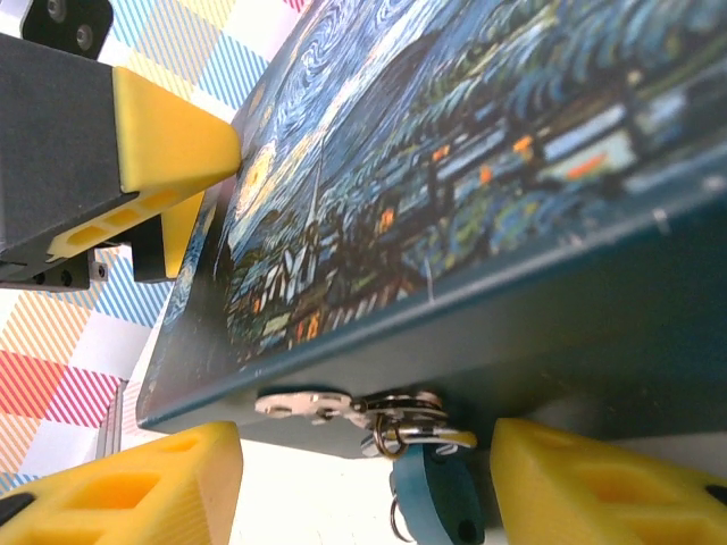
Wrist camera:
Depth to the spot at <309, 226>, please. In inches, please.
Somewhere near 3.1in.
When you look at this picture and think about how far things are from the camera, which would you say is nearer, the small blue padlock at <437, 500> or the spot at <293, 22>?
The small blue padlock at <437, 500> is closer.
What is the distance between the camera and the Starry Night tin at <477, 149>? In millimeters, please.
51mm or so.
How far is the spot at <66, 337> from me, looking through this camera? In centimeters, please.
Roughly 62.5cm from the viewpoint.
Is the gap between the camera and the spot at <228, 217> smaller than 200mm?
yes
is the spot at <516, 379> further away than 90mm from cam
no
